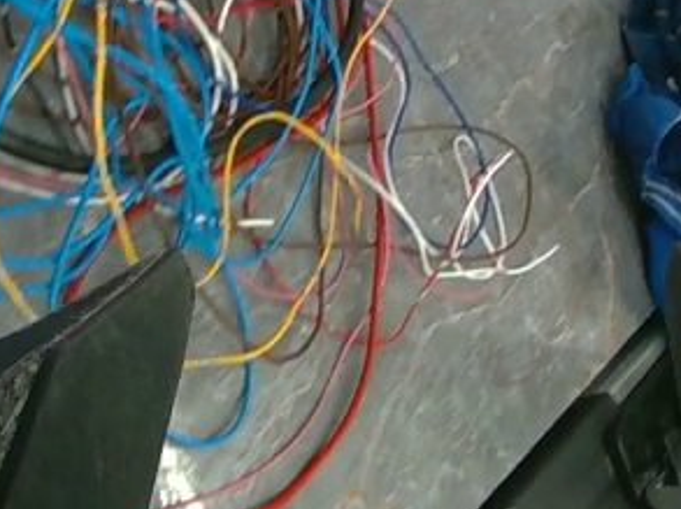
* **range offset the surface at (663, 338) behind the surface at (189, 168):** 26.4 centimetres
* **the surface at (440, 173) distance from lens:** 41.0 centimetres
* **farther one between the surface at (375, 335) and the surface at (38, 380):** The surface at (375, 335)
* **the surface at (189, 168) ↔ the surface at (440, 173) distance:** 16.0 centimetres
